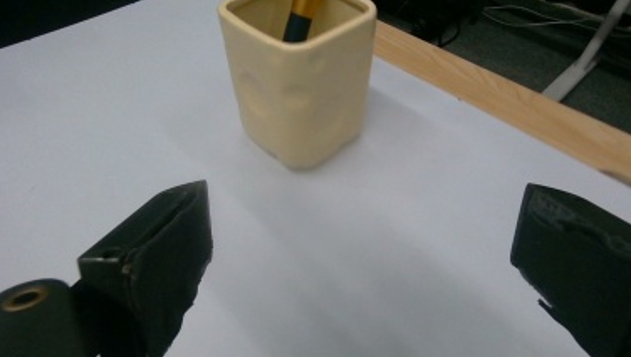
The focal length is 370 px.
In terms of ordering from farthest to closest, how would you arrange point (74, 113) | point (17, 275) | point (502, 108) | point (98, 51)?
point (98, 51), point (502, 108), point (74, 113), point (17, 275)

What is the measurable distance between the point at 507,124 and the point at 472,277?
0.532 feet

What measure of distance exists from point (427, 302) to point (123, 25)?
1.468 feet

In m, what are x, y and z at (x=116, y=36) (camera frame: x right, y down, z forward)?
(-0.227, -0.163, 0.423)

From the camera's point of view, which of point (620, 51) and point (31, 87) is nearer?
point (31, 87)

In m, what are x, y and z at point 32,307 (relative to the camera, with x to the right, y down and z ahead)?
(-0.044, 0.020, 0.058)

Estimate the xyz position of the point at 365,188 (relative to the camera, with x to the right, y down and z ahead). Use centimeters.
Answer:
(3.8, 0.8, 28.0)

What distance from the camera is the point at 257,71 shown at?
0.762 feet

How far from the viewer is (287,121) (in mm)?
247

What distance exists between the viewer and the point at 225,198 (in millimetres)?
275

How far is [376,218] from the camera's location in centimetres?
26.2

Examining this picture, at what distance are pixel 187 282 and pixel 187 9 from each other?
0.468m

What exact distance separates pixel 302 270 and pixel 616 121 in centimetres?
151.6

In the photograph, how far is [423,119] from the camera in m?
0.329

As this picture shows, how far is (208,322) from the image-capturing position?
0.217 m

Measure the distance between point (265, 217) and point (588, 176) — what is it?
257 millimetres

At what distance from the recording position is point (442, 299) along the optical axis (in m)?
0.223

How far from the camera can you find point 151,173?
0.292 meters

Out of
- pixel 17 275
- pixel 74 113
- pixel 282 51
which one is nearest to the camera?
pixel 282 51

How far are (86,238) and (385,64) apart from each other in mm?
311

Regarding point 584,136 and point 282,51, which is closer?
point 282,51

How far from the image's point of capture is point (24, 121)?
13.06 inches

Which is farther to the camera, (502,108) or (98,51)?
(98,51)
